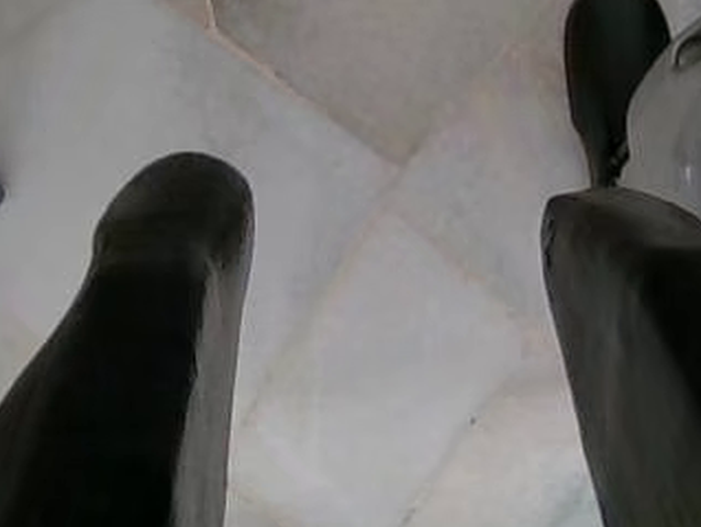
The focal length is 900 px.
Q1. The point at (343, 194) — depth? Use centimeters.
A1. It's about 65.2 cm away.

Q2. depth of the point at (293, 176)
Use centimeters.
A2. About 65.4 cm from the camera.

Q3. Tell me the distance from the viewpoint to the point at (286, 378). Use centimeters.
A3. About 69.7 cm.

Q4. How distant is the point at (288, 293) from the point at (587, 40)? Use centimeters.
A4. Just about 28.2 cm.

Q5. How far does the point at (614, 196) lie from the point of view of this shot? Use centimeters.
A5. About 9.6 cm from the camera.

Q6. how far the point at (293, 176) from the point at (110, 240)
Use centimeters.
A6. About 57.7 cm apart.

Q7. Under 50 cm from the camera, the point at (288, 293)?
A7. no

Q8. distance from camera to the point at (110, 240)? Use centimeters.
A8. About 8.1 cm from the camera.

